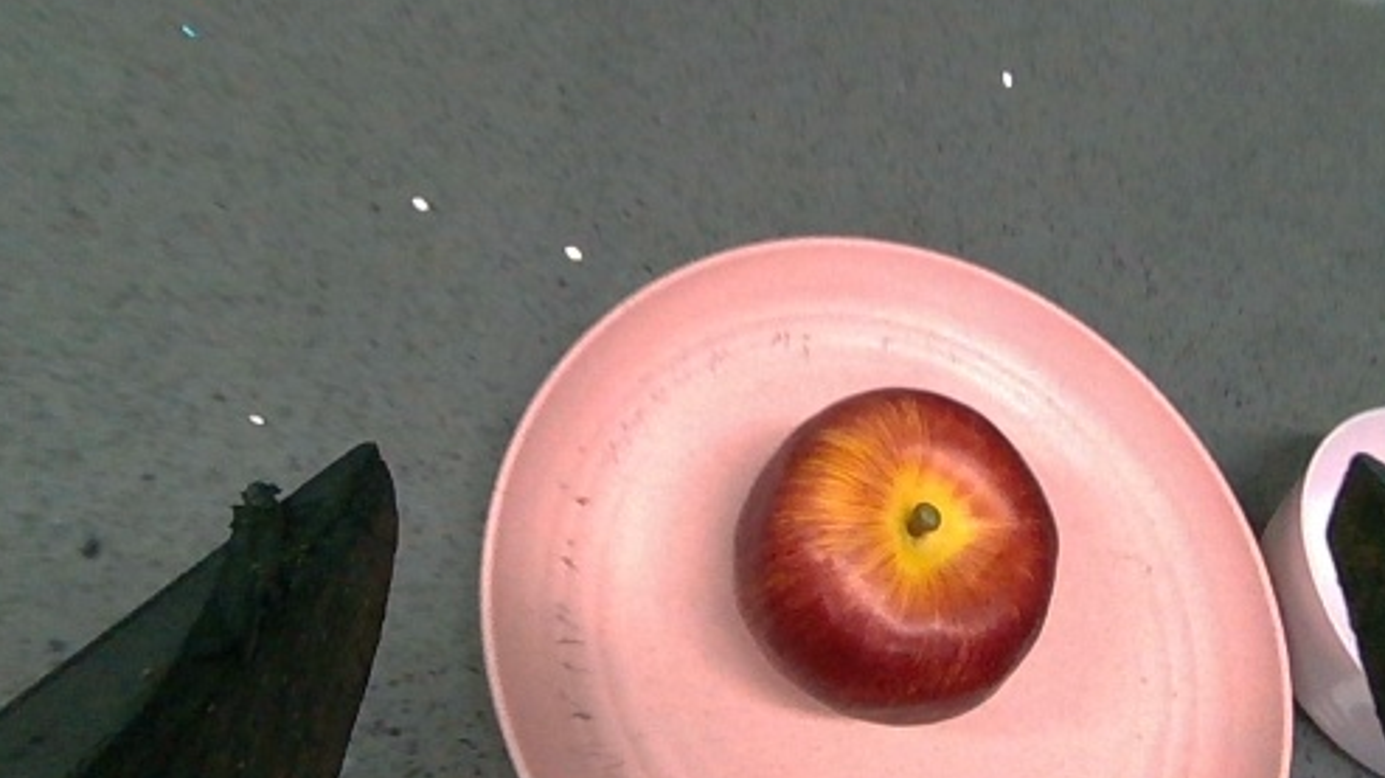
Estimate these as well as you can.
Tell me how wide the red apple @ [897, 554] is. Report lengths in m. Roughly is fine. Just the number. 0.08
